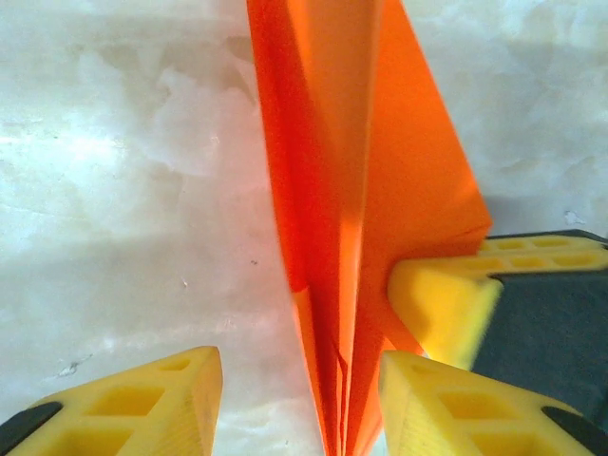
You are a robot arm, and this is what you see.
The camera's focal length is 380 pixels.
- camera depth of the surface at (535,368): 9.8 centimetres
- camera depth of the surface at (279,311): 14.5 centimetres
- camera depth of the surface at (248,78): 12.0 centimetres
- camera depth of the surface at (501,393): 6.9 centimetres
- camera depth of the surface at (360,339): 13.8 centimetres
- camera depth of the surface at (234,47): 11.6 centimetres
